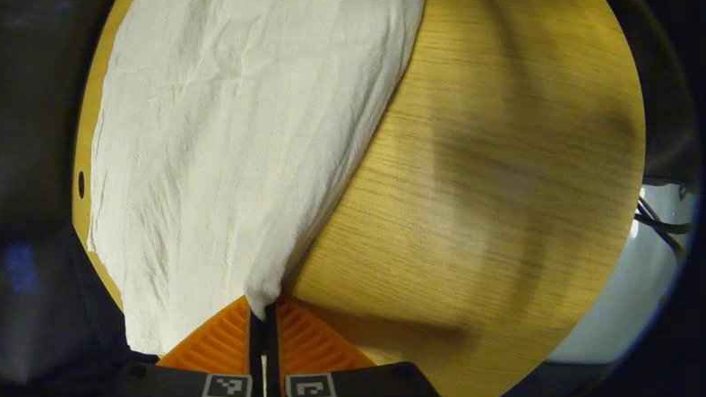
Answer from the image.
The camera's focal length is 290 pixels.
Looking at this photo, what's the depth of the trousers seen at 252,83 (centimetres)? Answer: 12.7 centimetres
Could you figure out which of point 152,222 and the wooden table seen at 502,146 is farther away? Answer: Point 152,222
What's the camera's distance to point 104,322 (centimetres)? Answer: 40.4 centimetres
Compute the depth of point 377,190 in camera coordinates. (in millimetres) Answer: 112 millimetres
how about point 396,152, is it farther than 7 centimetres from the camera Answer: Yes
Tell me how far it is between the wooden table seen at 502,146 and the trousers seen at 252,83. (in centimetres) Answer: 11.9 centimetres
